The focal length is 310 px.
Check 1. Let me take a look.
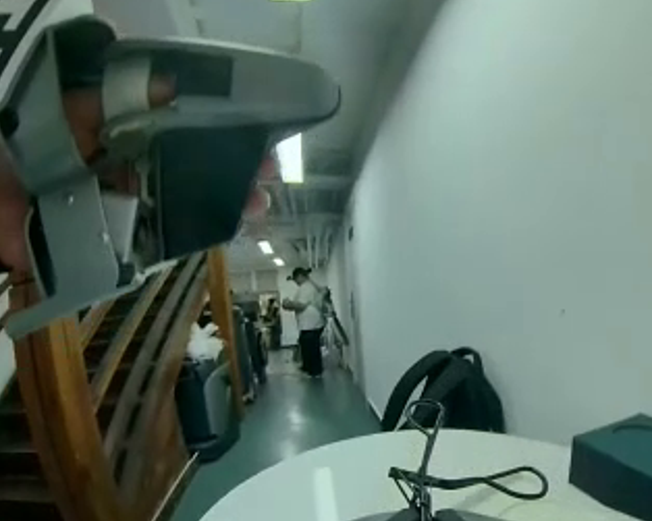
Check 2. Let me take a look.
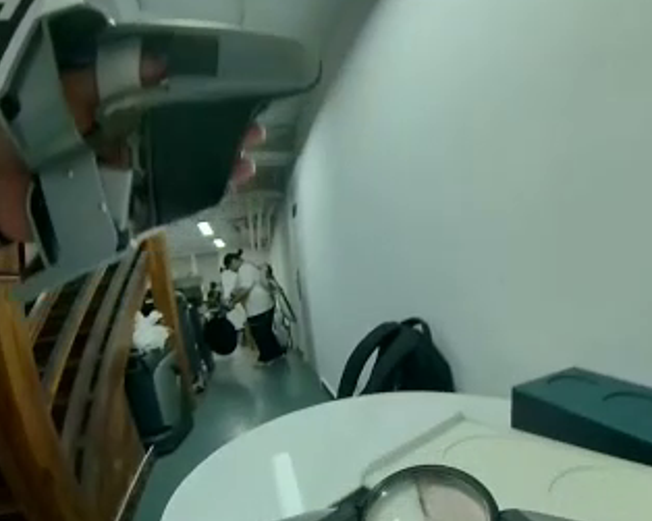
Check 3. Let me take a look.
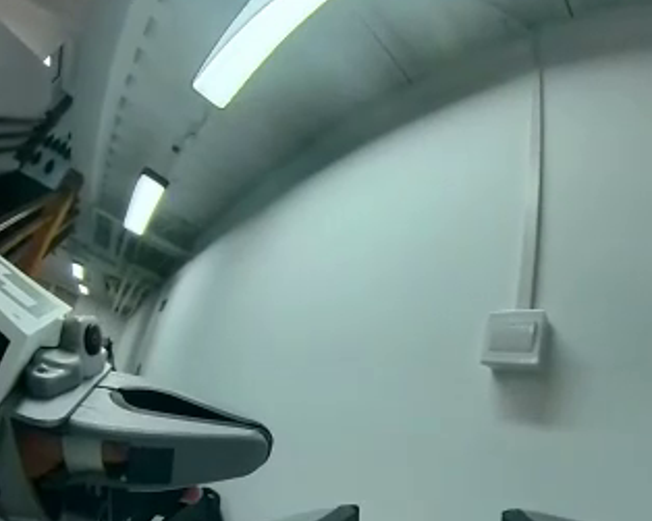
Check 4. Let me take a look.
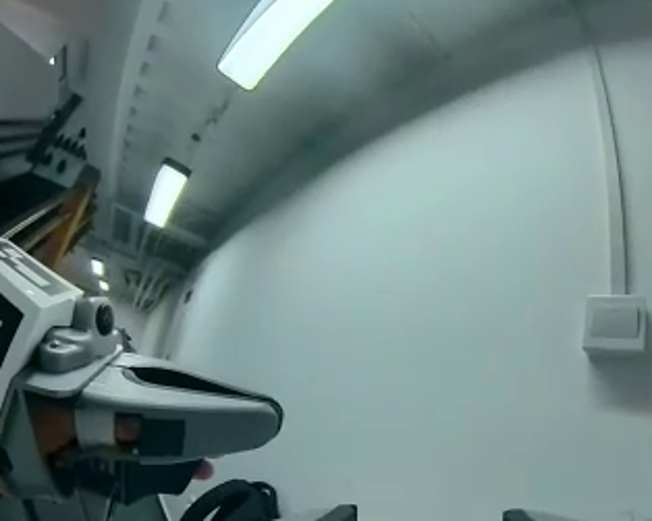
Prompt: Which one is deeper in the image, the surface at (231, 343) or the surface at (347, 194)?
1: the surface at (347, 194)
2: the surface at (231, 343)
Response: 2

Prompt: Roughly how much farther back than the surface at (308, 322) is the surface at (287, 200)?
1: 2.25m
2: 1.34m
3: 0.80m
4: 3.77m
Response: 3

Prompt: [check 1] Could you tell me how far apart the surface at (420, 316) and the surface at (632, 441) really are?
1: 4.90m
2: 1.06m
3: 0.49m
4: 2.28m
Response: 2

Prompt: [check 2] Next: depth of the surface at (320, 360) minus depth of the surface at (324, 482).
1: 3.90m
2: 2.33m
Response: 2

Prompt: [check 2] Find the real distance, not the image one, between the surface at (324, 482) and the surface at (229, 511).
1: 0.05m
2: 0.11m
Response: 2

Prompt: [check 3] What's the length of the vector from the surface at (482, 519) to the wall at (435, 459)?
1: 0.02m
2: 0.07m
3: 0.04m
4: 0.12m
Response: 4

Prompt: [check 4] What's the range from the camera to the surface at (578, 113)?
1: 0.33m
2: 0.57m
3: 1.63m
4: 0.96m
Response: 2

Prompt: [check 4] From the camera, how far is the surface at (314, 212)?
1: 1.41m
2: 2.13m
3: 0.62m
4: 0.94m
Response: 1

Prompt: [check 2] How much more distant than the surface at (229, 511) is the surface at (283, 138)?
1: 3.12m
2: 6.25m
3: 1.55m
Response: 1

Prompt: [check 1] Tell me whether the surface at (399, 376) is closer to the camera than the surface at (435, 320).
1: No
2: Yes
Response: 1

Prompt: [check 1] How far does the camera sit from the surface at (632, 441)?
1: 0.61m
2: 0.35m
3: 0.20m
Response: 3

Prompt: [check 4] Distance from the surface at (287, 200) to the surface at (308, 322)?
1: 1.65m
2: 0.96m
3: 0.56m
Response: 2

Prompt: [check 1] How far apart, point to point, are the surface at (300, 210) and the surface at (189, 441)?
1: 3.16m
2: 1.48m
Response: 1

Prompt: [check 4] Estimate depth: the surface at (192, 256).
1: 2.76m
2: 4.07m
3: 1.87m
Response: 2

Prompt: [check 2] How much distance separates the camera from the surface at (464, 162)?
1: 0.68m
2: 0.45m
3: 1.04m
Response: 1

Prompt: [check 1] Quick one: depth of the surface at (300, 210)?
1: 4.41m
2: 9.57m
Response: 1

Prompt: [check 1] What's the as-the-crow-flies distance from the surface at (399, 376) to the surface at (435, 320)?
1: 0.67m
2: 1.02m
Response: 1

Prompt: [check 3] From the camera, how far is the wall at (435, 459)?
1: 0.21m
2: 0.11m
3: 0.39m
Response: 3

